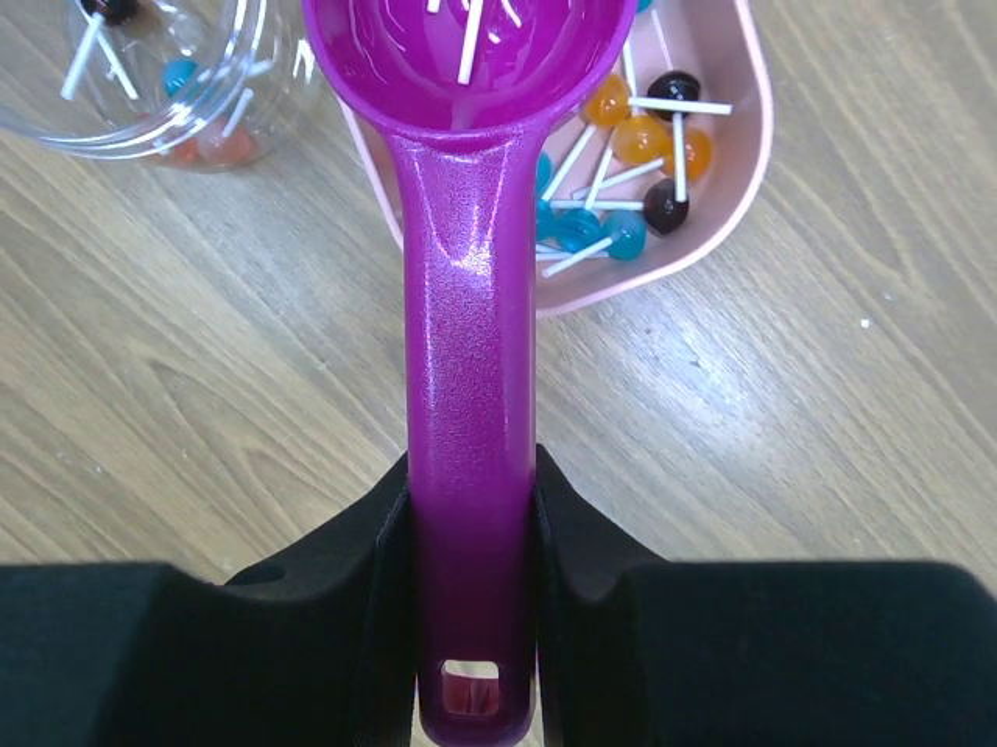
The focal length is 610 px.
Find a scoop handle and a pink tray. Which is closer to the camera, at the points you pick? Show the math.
Scoop handle: pixel (469, 209), depth ≈ 9.4 cm
Pink tray: pixel (711, 38), depth ≈ 17.0 cm
Comparison: 9.4 < 17.0
Closer to the camera: scoop handle
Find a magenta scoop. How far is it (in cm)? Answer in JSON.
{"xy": [465, 143], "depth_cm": 9.1}
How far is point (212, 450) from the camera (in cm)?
22.0
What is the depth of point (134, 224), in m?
0.203
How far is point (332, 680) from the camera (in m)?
0.061
